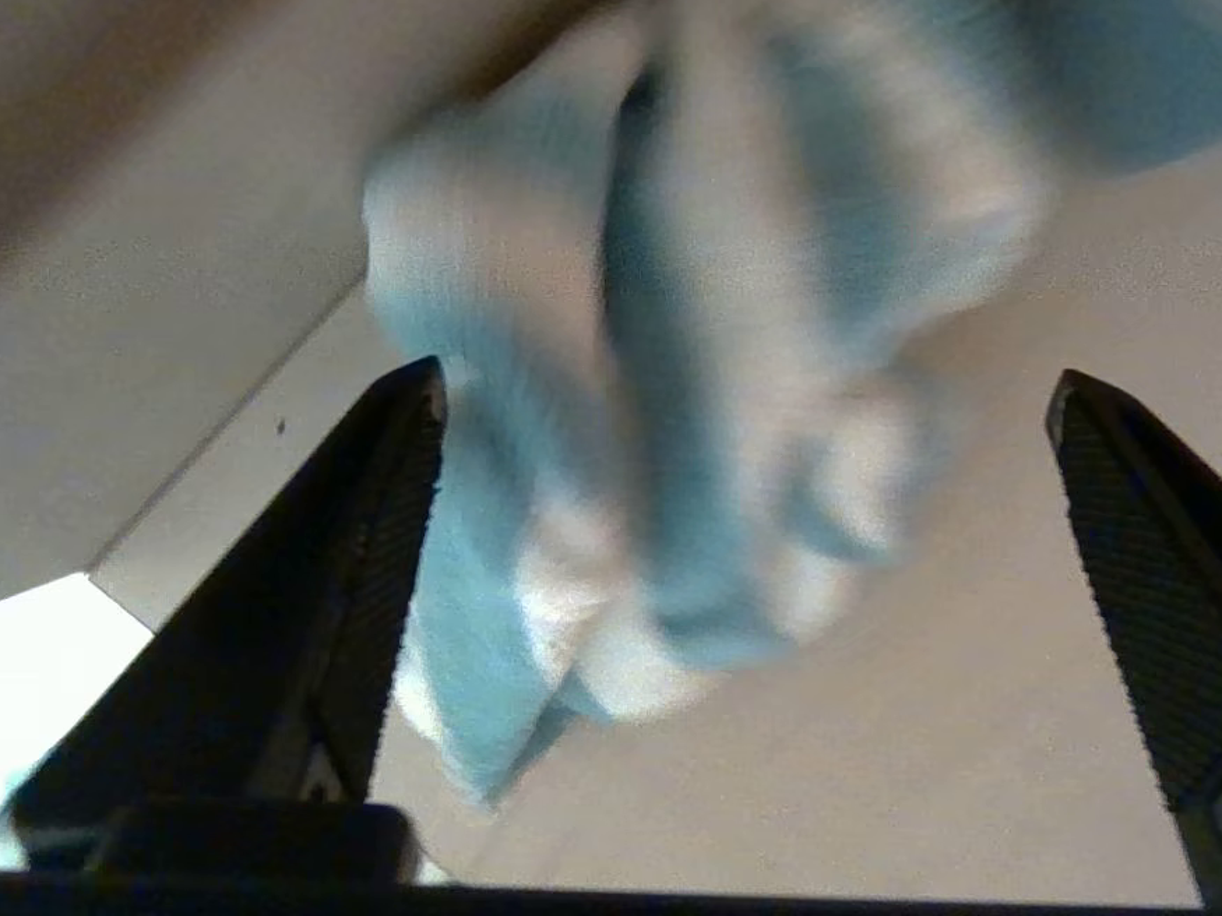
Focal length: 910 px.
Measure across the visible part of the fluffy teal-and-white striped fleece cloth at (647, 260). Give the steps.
True size ≈ 15.8 cm
Edges: (517, 79), (868, 567)
Size in pixels = √((868 - 517)² + (567 - 79)²) = 601 px
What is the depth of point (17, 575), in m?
0.225
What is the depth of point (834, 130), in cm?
20.0
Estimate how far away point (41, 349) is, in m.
0.155
